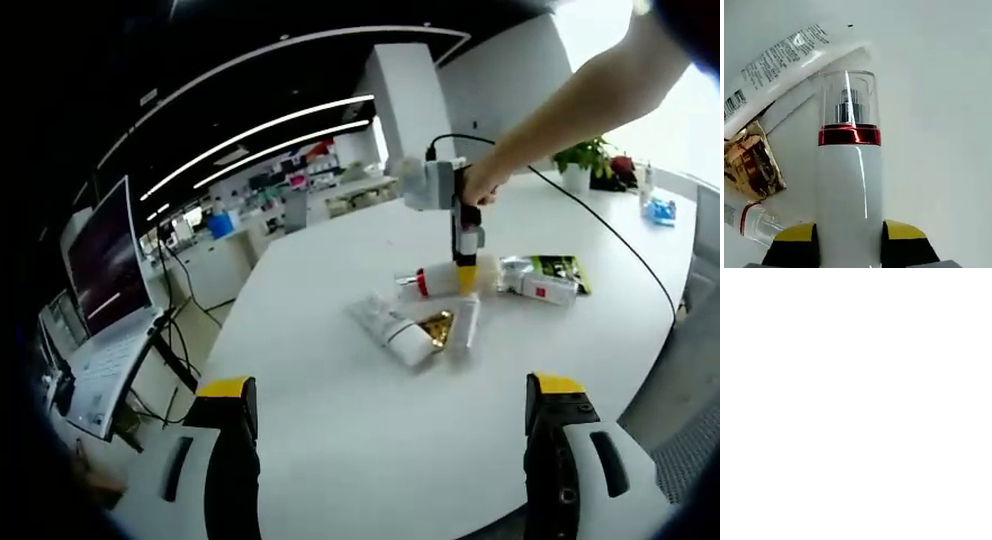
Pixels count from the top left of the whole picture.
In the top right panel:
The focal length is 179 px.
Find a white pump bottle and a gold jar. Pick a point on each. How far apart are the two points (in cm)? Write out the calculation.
White pump bottle: pixel (849, 195), depth ≈ 9.0 cm
Gold jar: pixel (750, 164), depth ≈ 13.7 cm
Gap across the image ≈ 8.8 cm
Depth gap = 13.7 − 9.0 = 4.7 cm
Straight-line distance = √(gap across the image² + depth gap²) = √(8.8² + 4.7²) = 10.0 cm
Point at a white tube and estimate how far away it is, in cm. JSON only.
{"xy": [775, 68], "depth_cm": 12.1}
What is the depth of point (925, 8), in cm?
15.2
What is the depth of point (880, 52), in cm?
14.5
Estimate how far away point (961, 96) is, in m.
0.14
